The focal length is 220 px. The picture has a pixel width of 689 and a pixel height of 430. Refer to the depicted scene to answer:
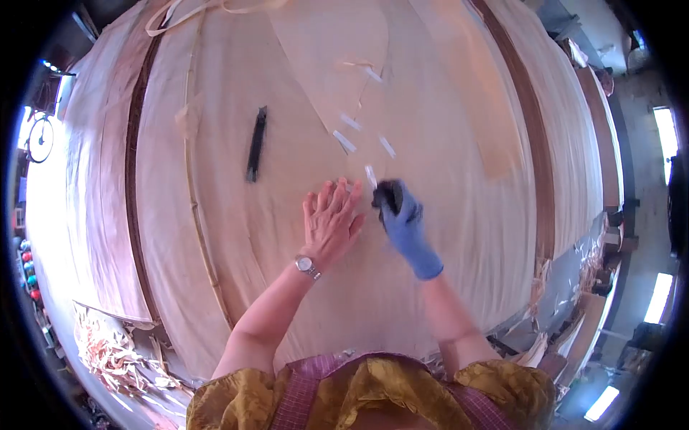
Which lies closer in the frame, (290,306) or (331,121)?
(290,306)

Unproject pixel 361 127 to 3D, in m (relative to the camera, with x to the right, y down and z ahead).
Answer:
(0.027, -0.172, 0.461)

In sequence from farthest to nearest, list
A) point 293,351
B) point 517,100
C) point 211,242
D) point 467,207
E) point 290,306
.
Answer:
1. point 517,100
2. point 467,207
3. point 293,351
4. point 211,242
5. point 290,306

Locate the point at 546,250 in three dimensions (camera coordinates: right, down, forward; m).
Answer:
(1.334, 0.297, 1.019)

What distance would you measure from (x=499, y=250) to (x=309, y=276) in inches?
21.91

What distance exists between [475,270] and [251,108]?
0.700 meters

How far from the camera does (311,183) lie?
0.444 meters

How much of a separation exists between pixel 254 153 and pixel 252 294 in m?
0.298

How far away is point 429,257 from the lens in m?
0.340

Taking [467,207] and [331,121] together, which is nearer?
[331,121]

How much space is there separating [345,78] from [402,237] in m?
0.375

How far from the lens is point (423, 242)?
345 millimetres

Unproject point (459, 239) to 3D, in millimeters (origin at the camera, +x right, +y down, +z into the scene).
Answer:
(282, 84, 511)

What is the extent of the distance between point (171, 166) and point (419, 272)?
1.770 feet

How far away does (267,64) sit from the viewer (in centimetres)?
41.2

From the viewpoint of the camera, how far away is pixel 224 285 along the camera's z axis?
1.299 ft

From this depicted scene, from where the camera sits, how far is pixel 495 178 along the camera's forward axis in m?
0.537

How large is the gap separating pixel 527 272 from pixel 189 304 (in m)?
1.071

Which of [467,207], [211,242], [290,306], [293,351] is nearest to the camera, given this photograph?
[290,306]

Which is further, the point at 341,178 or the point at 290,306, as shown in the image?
the point at 341,178

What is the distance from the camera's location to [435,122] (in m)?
0.501

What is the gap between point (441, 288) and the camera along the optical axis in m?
0.341

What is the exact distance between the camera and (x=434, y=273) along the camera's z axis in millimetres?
342
